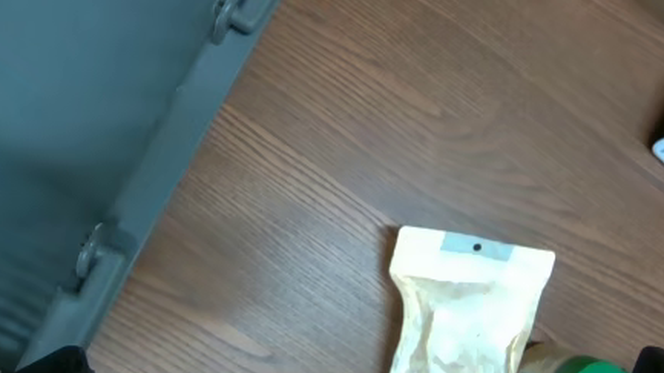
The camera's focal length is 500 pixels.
Which has more distance from the camera: the spot at pixel <82, 0> or the spot at pixel <516, 23>? Reply in plain English.
Answer: The spot at pixel <516, 23>, by depth.
how far away is the spot at pixel <560, 318> from the spot at pixel <542, 138>
Reply in plain English.
Answer: That's roughly 186 mm.
Which is farther away in this picture, the spot at pixel <60, 174> or the spot at pixel <560, 318>? Reply in plain English.
Answer: The spot at pixel <560, 318> lies farther out.
Compute the depth of the spot at pixel <551, 111> in camera coordinates. Reply in plain English.
Answer: Roughly 526 mm.
